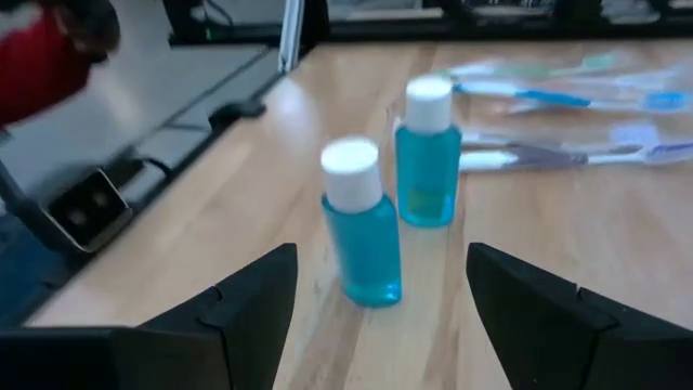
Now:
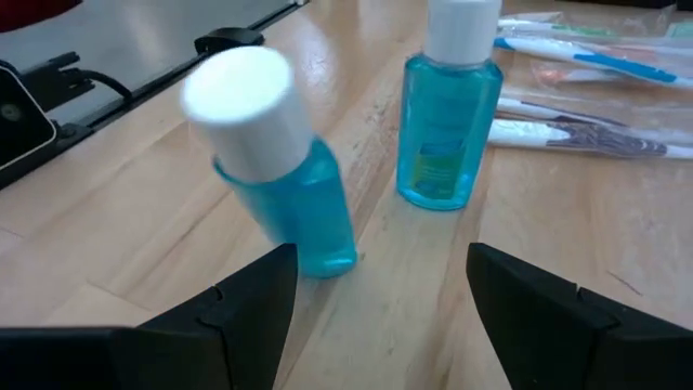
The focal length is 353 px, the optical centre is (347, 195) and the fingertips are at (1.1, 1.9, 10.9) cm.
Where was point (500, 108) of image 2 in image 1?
[466, 144]
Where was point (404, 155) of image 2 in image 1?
[402, 191]
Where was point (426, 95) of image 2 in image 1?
[412, 153]
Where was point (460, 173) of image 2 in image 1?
[444, 199]
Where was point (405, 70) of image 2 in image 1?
[395, 136]
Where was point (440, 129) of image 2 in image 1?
[425, 173]
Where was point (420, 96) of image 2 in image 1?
[409, 154]
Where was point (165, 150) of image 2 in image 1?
[210, 213]
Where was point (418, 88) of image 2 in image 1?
[407, 148]
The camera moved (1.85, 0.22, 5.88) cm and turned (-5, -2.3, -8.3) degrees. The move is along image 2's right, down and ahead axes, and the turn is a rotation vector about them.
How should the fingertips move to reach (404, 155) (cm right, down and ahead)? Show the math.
Same point in image 1: (402, 191)
Lens distortion: small
Corrected for the turn = (402, 191) rotated by (5, 2.3, 8.3) degrees = (419, 169)
Disparity in x = 419 - 404 = 15 px
Pixels from centre = 419 - 347 = 72 px
Depth = (focal length * move right - pixels from centre * move ahead) / disparity = (353 * 1.85 - 72 * 5.88) / 15 = (653.05 - 423.36) / 15 = 229.69 / 15 = 15.3 cm
Right of the camera = (x - centre x) * depth / focal length = (404 - 347) * 15.3 / 353 = 2.5 cm
Down from the camera = (y - centre y) * depth / focal length = (155 - 195) * 15.3 / 353 = -1.7 cm
From the fingertips = (right, down, depth) - fingertips = (2.5, -1.7, 15.3) - (1.1, 1.9, 10.9) = (1.4, -3.6, 4.4) cm
Is that point where the fingertips would close? no
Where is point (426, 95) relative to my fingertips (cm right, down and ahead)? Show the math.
Same point in image 1: (412, 153)
Lens distortion: small
Corrected for the turn = (412, 153) rotated by (5, 2.3, 8.3) degrees = (435, 132)
Disparity in y = 132 - 95 = 37 px
Pixels from centre = 132 - 195 = -63 px
Depth = (focal length * move down - pixels from centre * move ahead) / disparity = (353 * 0.22 - (-63) * 5.88) / 37 = (77.66 - (-370.44)) / 37 = 448.1 / 37 = 12.1 cm
Right of the camera = (x - centre x) * depth / focal length = (426 - 347) * 12.1 / 353 = 2.7 cm
Down from the camera = (y - centre y) * depth / focal length = (95 - 195) * 12.1 / 353 = -3.4 cm
From the fingertips = (right, down, depth) - fingertips = (2.7, -3.4, 12.1) - (1.1, 1.9, 10.9) = (1.6, -5.3, 1.2) cm
Is that point where the fingertips would close? no
